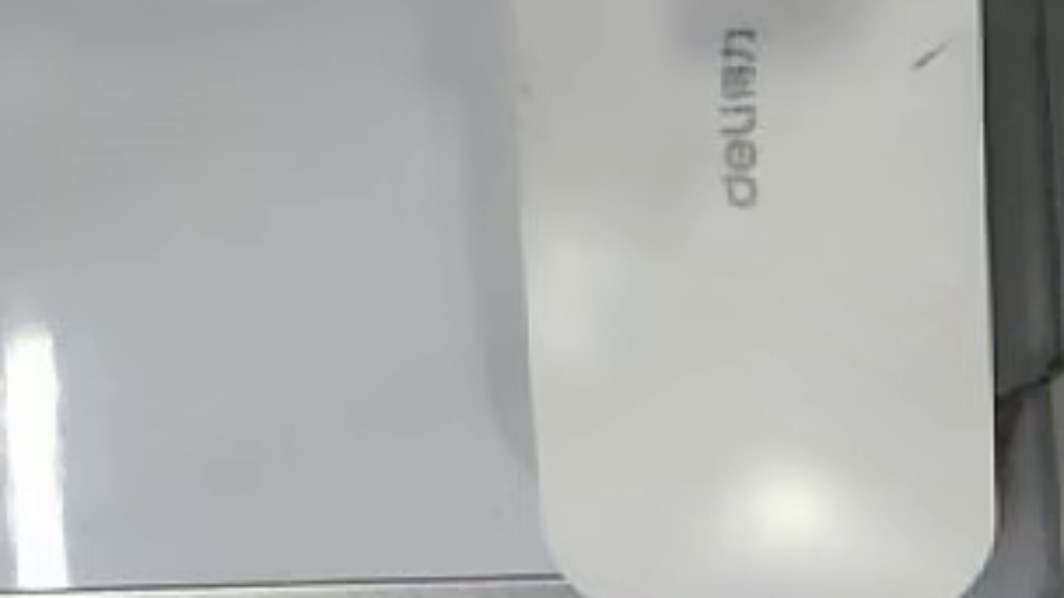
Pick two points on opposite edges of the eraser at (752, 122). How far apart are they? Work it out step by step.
Actual span ≈ 6.0 cm
Edges: (514, 129), (982, 116)
Span in pixels = √((982 - 514)² + (129 - 116)²) = 468 px
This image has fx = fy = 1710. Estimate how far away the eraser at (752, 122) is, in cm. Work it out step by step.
Depth = focal length · actual span / span in pixels = 1710 · 6.0 / 468 = 21.9 cm
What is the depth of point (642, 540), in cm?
22.7
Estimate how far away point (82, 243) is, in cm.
27.1
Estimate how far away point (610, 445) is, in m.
0.23
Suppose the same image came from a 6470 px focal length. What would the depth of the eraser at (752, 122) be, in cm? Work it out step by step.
Depth = focal length · actual span / span in pixels = 6470 · 6.0 / 468 = 82.9 cm
